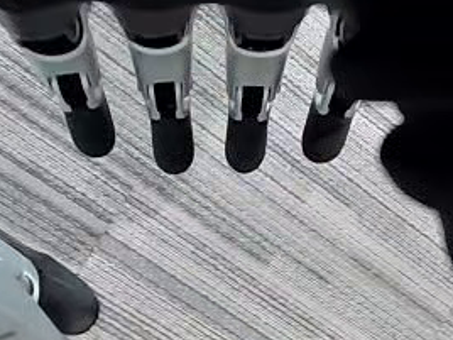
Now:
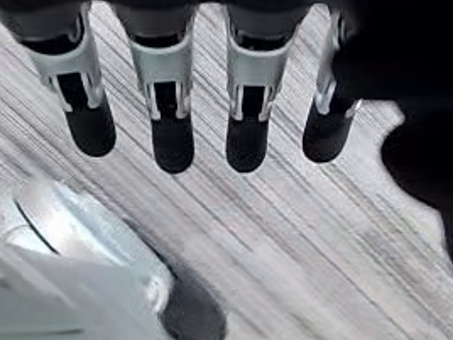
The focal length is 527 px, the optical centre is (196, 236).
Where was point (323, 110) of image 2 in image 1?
on the gripper
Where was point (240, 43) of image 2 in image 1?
on the gripper
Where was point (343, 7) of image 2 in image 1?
on the gripper
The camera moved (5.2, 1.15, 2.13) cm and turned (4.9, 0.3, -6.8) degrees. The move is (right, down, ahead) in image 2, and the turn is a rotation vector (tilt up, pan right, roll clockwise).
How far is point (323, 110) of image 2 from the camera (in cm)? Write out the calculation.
Same point in image 1: it moves with the camera, so can't triangulate
Estimated depth ~ 17.0 cm
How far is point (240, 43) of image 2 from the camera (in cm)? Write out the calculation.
Same point in image 1: it moves with the camera, so can't triangulate
Estimated depth ~ 14.5 cm
